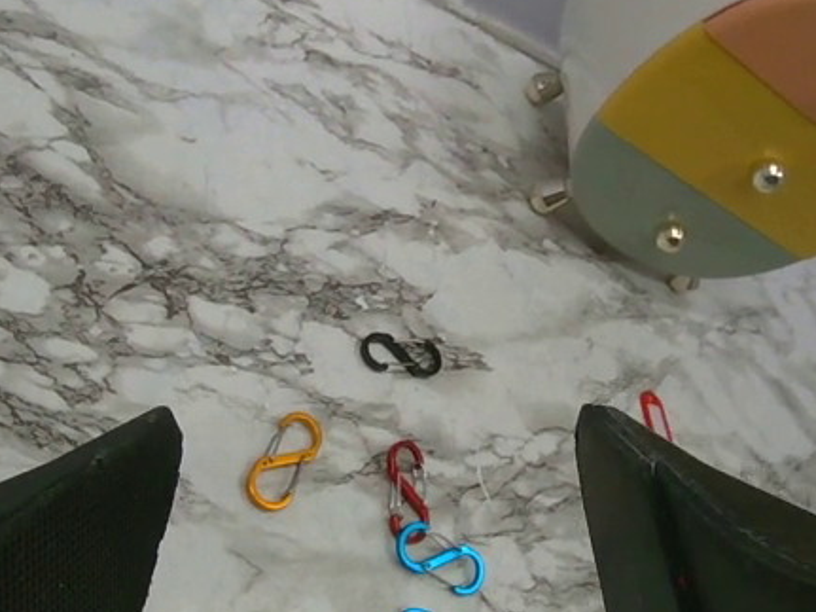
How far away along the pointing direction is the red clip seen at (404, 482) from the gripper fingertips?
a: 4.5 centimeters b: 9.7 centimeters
b: 9.7 centimeters

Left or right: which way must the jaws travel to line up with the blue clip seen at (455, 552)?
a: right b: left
a: right

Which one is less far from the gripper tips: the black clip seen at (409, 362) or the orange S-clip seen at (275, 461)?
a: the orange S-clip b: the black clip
a: the orange S-clip

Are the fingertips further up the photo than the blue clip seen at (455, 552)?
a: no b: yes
b: yes

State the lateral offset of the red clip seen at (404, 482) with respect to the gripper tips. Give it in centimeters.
Right 0.3 centimeters

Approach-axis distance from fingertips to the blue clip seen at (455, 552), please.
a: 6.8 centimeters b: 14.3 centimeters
a: 6.8 centimeters

